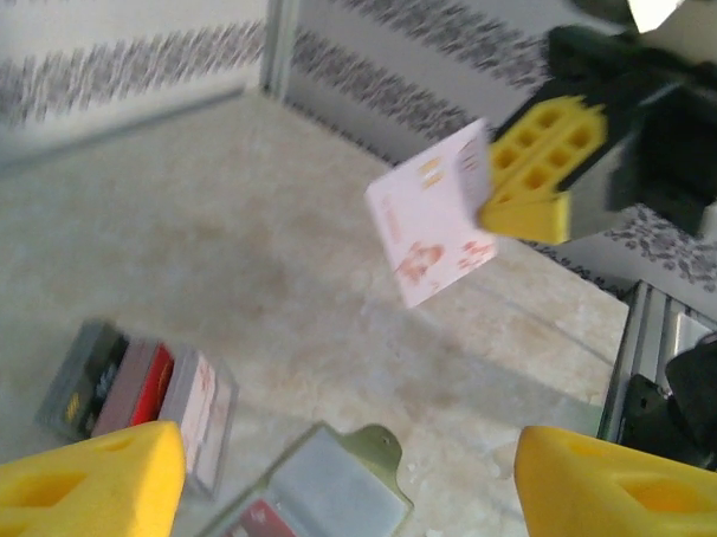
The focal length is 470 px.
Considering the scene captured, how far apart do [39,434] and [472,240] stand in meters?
0.354

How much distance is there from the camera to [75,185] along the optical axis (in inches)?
21.61

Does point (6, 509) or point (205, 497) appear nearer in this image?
point (6, 509)

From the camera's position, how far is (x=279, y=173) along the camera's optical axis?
67.7 cm

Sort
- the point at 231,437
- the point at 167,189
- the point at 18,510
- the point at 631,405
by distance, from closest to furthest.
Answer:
the point at 18,510, the point at 231,437, the point at 631,405, the point at 167,189

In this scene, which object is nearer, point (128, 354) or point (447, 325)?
point (128, 354)

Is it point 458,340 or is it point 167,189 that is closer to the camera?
point 458,340

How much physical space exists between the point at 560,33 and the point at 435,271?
0.415 feet

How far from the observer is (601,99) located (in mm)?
193

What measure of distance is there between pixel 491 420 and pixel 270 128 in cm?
55.5

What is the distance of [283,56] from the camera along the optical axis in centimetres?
85.7

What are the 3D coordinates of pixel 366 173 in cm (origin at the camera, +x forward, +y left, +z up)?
(73.9, -1.2, 15.0)

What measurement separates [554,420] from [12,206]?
2.071 feet

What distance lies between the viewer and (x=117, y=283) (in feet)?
1.526

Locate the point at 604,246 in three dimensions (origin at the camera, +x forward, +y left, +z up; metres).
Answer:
(0.729, -0.381, 0.034)

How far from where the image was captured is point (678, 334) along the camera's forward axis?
2.138ft

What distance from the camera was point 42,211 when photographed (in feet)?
1.658

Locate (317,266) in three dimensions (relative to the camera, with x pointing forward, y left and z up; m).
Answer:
(0.559, 0.049, 0.002)

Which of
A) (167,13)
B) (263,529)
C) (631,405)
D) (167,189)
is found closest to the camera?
(263,529)

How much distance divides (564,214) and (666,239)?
1.957ft

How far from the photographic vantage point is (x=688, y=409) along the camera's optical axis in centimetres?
41.1

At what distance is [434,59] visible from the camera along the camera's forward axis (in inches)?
28.74

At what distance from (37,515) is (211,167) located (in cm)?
63.3
